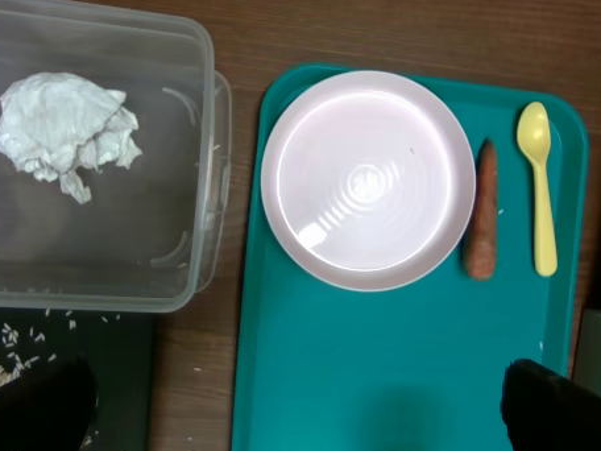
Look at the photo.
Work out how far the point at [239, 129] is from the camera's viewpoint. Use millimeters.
That's 371 mm.
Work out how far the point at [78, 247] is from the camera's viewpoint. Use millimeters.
That's 356 mm.
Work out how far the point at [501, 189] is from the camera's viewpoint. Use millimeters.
That's 397 mm.
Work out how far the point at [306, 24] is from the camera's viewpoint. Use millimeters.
That's 376 mm.
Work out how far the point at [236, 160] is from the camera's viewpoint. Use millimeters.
That's 371 mm.
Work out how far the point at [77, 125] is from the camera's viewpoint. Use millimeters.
That's 312 mm.
